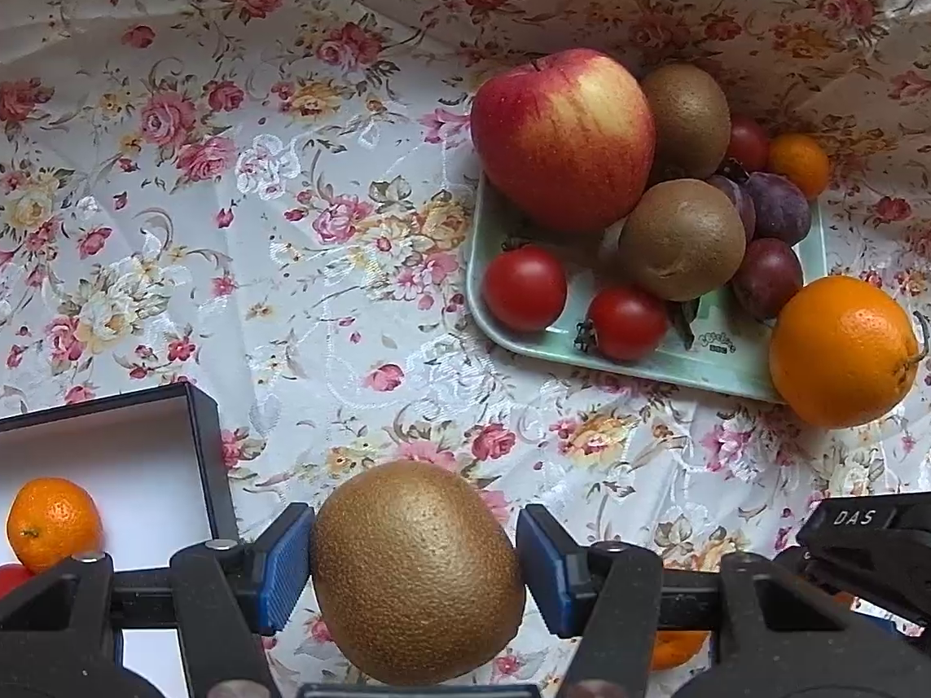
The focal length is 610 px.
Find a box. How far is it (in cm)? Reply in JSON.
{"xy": [206, 448], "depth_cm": 19.6}
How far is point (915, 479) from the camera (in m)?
0.244
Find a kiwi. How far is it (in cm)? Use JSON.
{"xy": [418, 572], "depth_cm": 11.9}
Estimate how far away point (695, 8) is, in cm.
20.9
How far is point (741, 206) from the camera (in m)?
0.234
